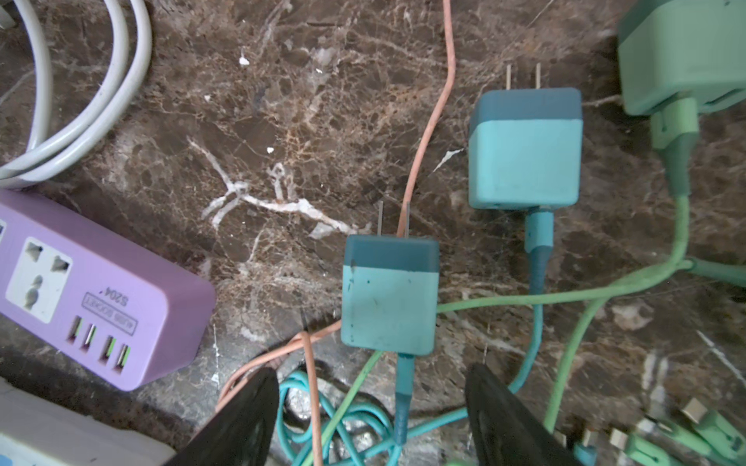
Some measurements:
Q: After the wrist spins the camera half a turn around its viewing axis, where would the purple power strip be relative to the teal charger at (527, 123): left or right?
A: right
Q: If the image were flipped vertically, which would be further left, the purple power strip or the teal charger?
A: the purple power strip
